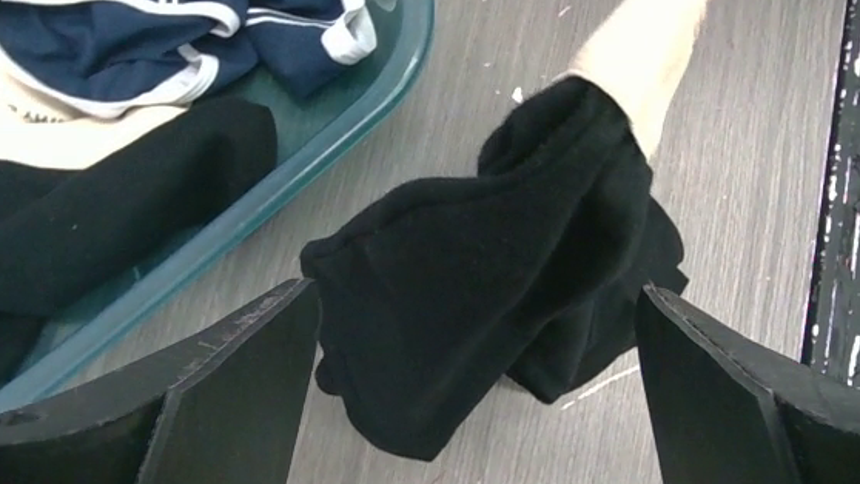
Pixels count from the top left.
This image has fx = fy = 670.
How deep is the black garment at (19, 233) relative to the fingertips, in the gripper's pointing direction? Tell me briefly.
Around 3.9 in to go.
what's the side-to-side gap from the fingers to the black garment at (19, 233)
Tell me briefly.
Probably 7.9 in to the left.
